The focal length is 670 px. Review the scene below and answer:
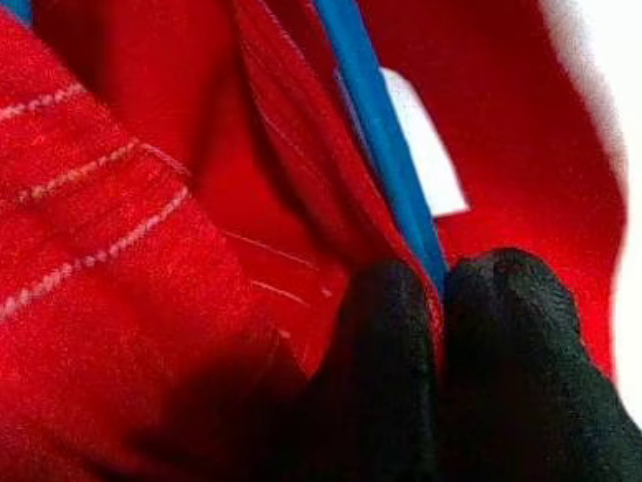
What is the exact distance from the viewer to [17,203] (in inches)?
2.65

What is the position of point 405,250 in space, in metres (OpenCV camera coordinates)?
(0.012, 0.001, 0.095)

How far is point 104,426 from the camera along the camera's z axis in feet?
0.209

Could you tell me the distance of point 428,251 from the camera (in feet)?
0.309

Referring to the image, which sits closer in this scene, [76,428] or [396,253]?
[76,428]

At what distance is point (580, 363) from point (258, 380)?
33 mm

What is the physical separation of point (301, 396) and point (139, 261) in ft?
0.070

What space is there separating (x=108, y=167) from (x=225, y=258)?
0.016m

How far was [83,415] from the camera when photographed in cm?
6.3

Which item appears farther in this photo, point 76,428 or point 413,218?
point 413,218

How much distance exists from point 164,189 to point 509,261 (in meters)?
0.041

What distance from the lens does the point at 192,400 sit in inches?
2.65

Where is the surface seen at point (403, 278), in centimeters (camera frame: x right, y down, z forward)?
(1.0, 0.4, 8.0)

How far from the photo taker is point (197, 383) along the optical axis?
0.068 meters

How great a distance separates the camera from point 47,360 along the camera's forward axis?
0.064 m

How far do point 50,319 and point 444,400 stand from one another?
1.54 inches

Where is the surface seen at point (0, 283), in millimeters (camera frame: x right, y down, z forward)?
(-29, 4, 64)

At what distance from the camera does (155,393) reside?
0.066m

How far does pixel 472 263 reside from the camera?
8.4cm
